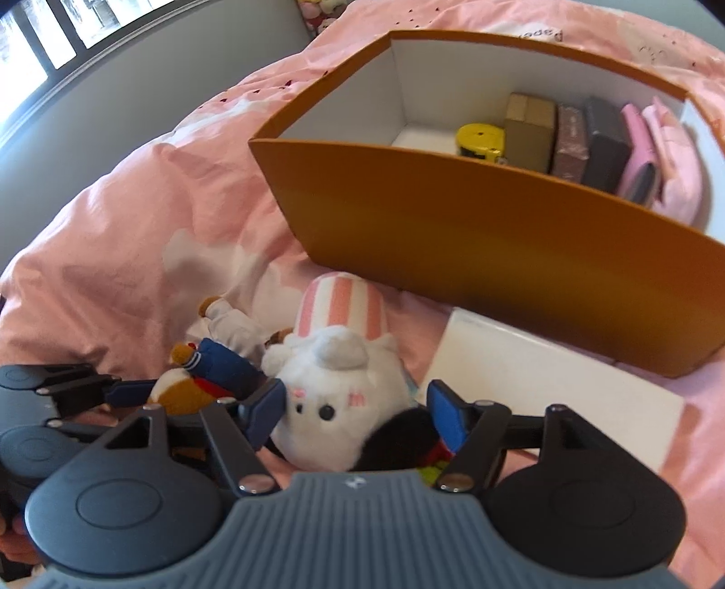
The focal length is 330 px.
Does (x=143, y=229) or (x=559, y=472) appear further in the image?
(x=143, y=229)

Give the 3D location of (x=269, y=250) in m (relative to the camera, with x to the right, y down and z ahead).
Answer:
(-0.066, -0.058, 0.239)

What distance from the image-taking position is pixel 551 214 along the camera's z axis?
11.1 centimetres

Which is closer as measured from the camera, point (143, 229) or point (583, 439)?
point (583, 439)

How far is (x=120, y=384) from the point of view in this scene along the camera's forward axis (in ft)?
0.56

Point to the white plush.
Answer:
[338, 398]

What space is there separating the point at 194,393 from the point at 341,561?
0.16 meters

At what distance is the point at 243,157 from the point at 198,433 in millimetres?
258

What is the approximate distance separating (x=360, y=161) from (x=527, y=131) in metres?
0.16

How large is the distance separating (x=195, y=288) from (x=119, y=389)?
9.1cm

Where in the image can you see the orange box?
[476, 235]

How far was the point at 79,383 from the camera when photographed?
0.15 m

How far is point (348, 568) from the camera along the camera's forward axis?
0.04 m

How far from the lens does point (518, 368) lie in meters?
0.14

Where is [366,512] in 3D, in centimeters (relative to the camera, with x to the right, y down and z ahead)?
(0.1, 3.2, 5.2)

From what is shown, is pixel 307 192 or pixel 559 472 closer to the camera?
pixel 559 472

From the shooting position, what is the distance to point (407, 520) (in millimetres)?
50

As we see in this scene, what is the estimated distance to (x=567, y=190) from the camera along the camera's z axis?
0.320ft

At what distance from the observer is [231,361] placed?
7.01 inches

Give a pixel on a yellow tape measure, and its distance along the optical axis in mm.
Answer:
[480, 140], 241 mm
